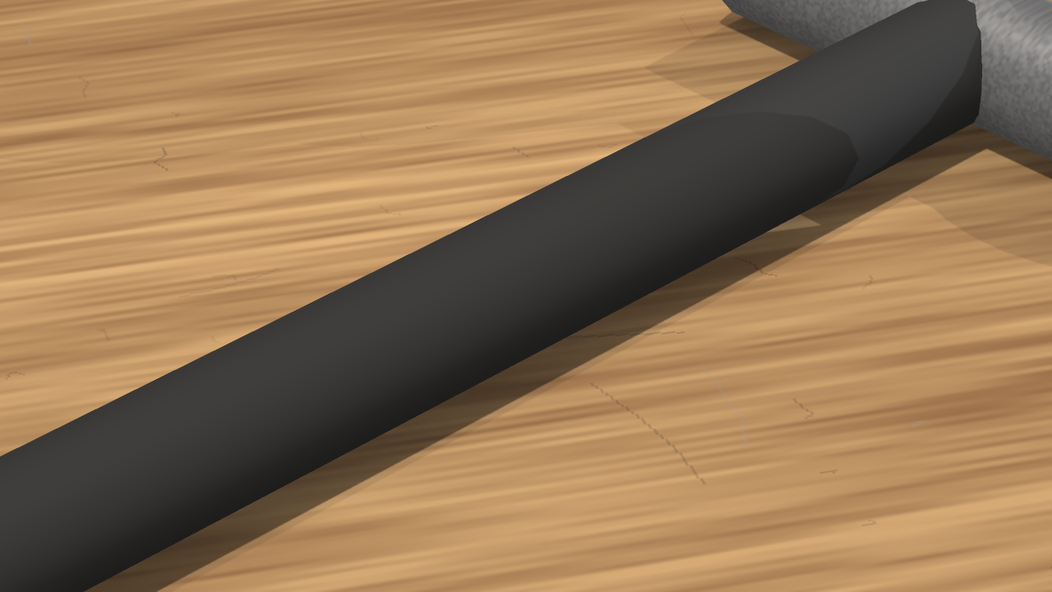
Range to point (x=690, y=508) (centimetres)? Answer: 71.5 cm
Identify whichever of point (x=932, y=73) and point (x=39, y=581) lies farther from the camera. Answer: point (x=932, y=73)
I need the actual distance from point (x=77, y=299) to point (x=932, y=73), not the on-screen one. Give it in centimetres. Answer: 16.2 cm
What's the range from the camera to point (x=232, y=511) (centimetres)? Answer: 70.4 cm
What distance separates point (x=77, y=299) from the camera (centimetres)? Answer: 76.8 cm
Report the depth value at point (x=84, y=242). Give it in centimetres. Answer: 78.5 cm
